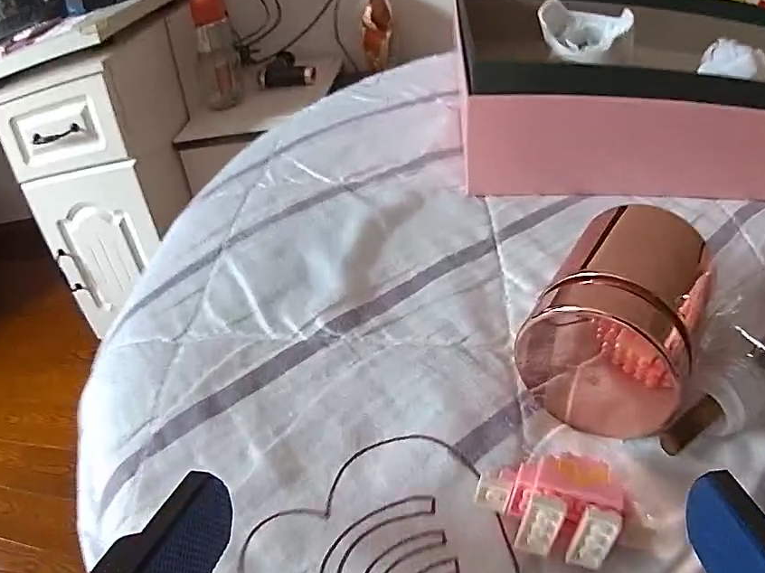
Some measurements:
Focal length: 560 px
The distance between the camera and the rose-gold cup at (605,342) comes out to 13 centimetres.
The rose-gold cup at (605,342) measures 4 centimetres across.
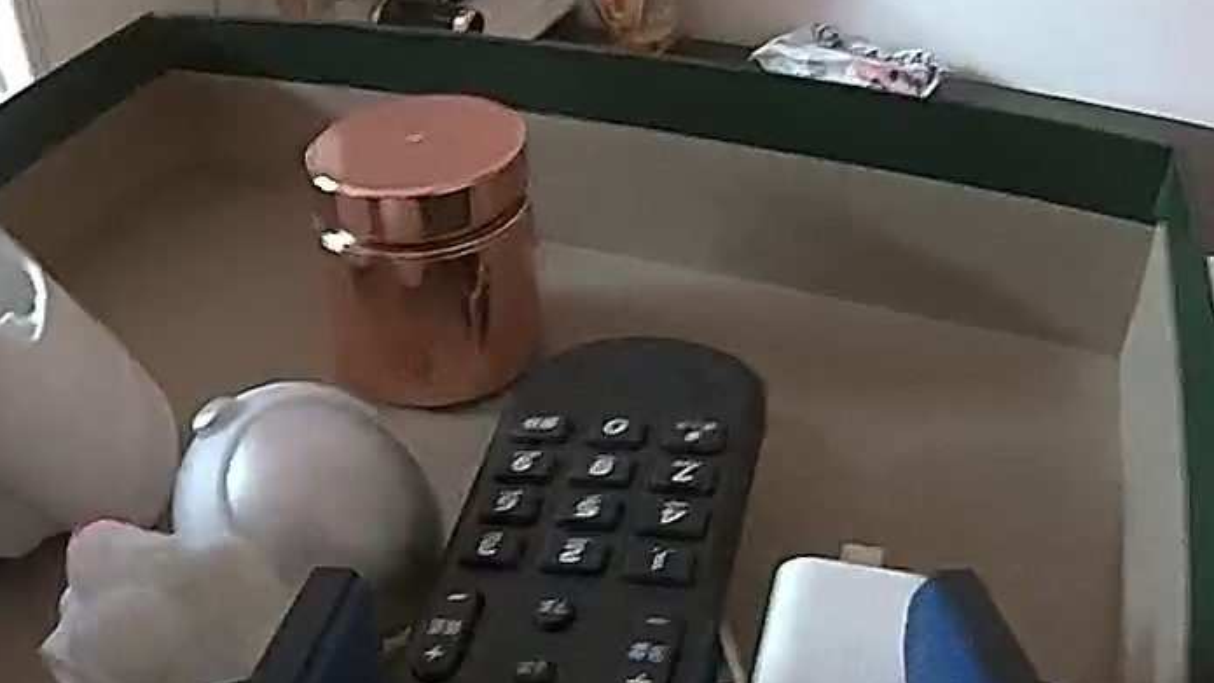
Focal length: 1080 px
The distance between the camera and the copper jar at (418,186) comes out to 20 centimetres.
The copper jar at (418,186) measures 4 centimetres across.
